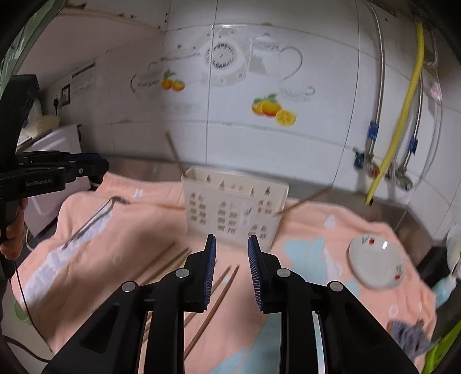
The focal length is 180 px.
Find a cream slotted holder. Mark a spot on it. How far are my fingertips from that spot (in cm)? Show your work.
Where the fingertips would meet: pixel (231, 244), depth: about 12.9 cm
Cream slotted holder: pixel (234, 206), depth: about 30.8 cm
Forward = object depth - fingertip depth = 30.8 - 12.9 = 17.9 cm
Right of the fingertips: about 0.7 cm
Down from the fingertips: about -1.7 cm
Straight-line distance = sqrt(forward^2 + right^2 + down^2) = sqrt(17.9^2 + 0.7^2 + (-1.7)^2) = 18.0 cm
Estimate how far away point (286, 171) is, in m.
0.413
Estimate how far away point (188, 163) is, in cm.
44.9
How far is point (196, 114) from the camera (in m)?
0.383
